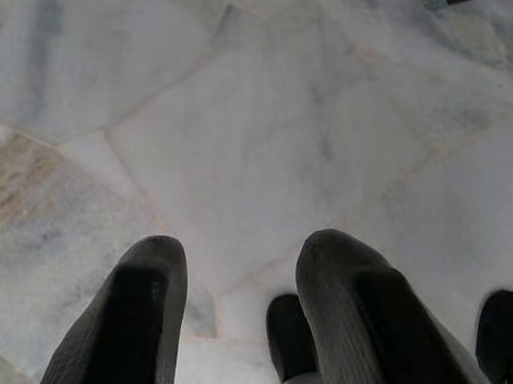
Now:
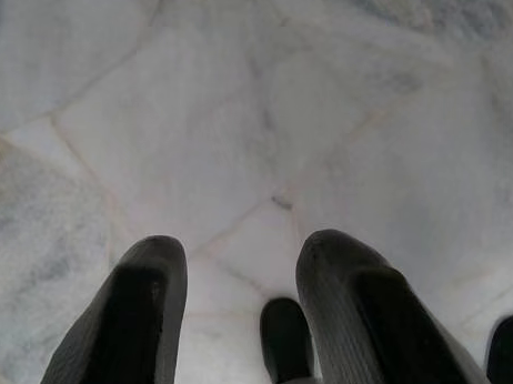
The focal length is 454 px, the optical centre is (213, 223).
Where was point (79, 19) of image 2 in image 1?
[139, 33]
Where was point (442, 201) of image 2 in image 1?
[502, 246]
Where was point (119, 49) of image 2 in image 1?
[178, 67]
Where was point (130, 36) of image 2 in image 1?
[190, 54]
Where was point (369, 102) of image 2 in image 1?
[432, 138]
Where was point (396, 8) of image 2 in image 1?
[469, 41]
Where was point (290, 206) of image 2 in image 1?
hidden
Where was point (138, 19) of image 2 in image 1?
[198, 37]
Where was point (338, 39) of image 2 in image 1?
[404, 70]
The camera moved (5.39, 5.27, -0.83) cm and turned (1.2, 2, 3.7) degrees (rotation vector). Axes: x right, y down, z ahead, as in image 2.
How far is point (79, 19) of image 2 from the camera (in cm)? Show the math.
Same point in image 1: (139, 33)
Lens distortion: small
Without the rotation = (139, 33) rotated by (-1.2, -2, -3.7) degrees = (112, 48)
Shift in x = 112 - 79 = 33 px
Pixels from centre = 112 - 213 = -101 px
Depth = (focal length · move right - pixels from centre · move ahead) / shift = (454 · 5.39 - (-101) · (-0.83)) / 33 = (2447.06 - 83.83) / 33 = 2363.23 / 33 = 71.6 cm
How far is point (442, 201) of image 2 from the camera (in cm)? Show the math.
Same point in image 1: (502, 246)
Lens distortion: small
Without the rotation = (502, 246) rotated by (-1.2, -2, -3.7) degrees = (482, 237)
Shift in x = 482 - 442 = 40 px
Pixels from centre = 482 - 213 = 269 px
Depth = (focal length · move right - pixels from centre · move ahead) / shift = (454 · 5.39 - 269 · (-0.83)) / 40 = (2447.06 - (-223.27)) / 40 = 2670.33 / 40 = 66.8 cm
